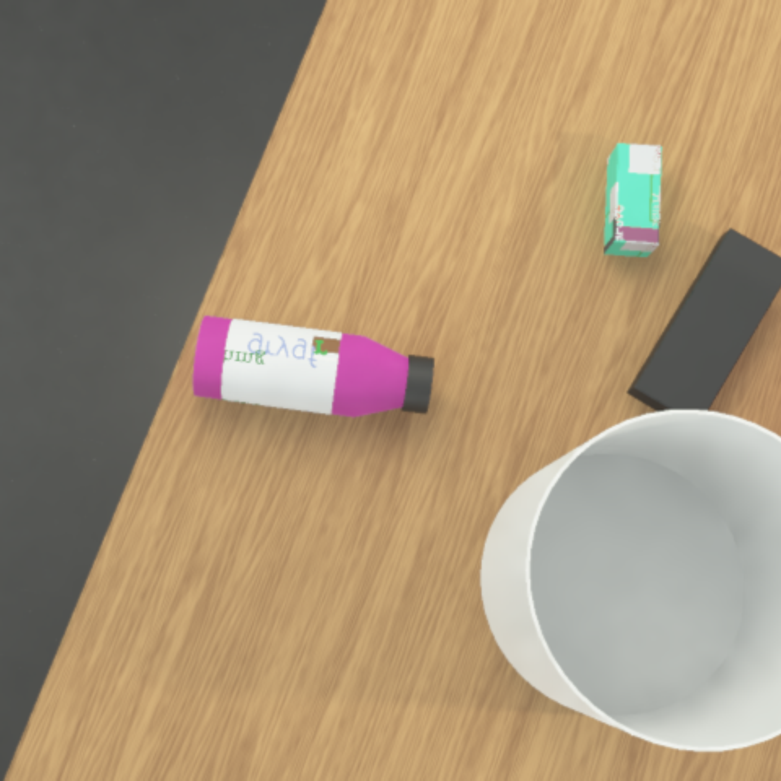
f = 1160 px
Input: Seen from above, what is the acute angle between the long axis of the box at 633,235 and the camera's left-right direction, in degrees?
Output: 86
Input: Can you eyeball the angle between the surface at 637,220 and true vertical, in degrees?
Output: 90
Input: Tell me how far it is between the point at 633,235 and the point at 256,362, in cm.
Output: 21.2
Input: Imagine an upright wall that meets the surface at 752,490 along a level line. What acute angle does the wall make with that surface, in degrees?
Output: 0
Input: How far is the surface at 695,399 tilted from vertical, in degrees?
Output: 90
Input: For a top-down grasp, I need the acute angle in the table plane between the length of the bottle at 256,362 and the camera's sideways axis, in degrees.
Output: 7
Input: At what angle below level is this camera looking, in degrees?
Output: 79
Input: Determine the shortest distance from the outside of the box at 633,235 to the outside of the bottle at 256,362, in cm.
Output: 11.5
